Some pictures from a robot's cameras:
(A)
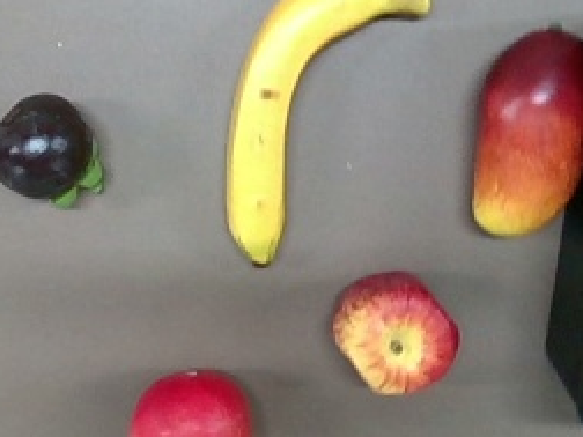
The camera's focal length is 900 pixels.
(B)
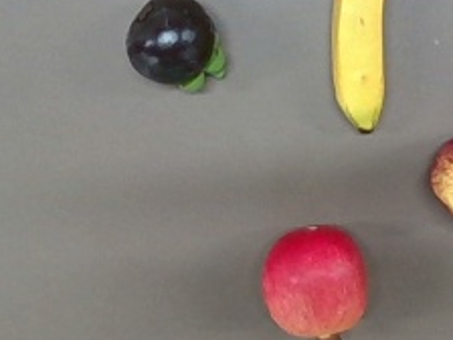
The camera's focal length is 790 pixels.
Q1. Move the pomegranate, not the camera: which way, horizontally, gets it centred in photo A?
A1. right

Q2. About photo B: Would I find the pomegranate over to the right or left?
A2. right

